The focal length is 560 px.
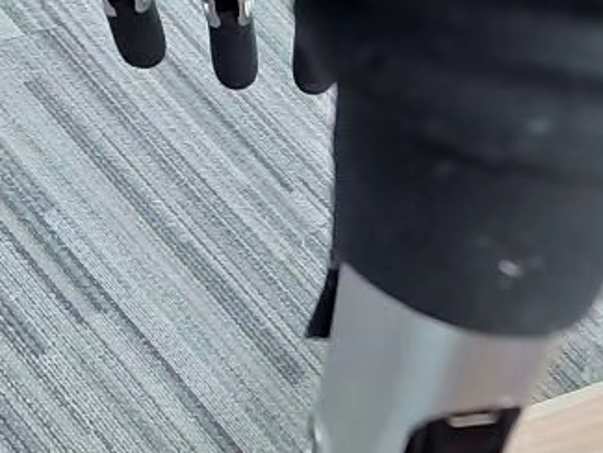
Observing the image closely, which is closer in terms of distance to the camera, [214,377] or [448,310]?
[448,310]

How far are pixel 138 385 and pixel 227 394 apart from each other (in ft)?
0.334

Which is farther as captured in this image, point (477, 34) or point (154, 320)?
point (154, 320)

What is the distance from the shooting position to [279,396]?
67.4 cm

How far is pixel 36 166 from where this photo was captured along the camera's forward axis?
0.647 metres

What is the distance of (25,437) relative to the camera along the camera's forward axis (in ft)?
1.714

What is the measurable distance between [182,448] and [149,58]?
501 millimetres

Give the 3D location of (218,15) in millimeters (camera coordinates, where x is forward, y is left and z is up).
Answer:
(169, 26, 65)

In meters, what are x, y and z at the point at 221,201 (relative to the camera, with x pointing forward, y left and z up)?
(0.763, 0.110, 0.035)

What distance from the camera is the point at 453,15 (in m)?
0.043

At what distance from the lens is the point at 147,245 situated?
0.676 m

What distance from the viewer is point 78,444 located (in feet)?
1.781

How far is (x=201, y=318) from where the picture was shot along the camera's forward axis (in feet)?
2.197

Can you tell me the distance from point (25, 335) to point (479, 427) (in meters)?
0.588

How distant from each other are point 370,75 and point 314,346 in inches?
27.89

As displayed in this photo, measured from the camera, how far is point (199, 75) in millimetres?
855

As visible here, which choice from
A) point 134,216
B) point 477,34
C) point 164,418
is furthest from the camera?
point 134,216

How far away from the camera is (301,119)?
0.930 metres

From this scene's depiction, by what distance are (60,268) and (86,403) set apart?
0.480 ft

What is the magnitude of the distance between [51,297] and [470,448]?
60.2cm

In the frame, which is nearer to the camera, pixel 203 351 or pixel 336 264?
pixel 336 264

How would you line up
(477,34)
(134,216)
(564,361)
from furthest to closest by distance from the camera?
(564,361) > (134,216) > (477,34)

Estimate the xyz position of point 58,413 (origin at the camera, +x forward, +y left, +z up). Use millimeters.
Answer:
(546, 233, -177)
